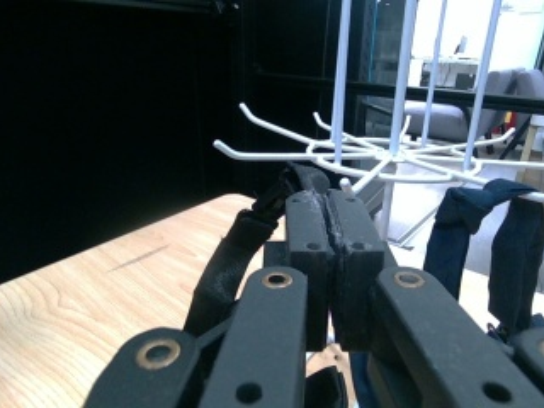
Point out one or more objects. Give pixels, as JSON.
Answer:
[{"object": "black strap", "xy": [232, 255]}]

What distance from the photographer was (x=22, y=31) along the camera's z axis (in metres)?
0.89

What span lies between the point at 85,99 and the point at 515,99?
115.6 centimetres

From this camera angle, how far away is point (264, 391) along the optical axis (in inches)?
1.86

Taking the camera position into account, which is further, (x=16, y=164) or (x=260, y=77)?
(x=260, y=77)

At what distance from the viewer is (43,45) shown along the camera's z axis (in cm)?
92.9

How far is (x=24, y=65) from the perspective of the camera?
0.91 metres

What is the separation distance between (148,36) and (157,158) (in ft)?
1.25

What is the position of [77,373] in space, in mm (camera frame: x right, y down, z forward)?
(-167, 146, 326)

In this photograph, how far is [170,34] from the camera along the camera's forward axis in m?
1.19

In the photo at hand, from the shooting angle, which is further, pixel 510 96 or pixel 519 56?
pixel 519 56

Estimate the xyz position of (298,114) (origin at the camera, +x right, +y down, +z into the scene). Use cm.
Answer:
(10.4, -34.5, 142.6)

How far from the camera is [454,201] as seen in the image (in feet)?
0.50

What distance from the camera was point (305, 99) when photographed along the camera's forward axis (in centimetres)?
139.6

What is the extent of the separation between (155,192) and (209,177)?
9.52 inches

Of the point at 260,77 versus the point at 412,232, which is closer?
the point at 260,77

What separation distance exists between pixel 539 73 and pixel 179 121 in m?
3.11

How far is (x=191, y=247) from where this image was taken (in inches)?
20.53
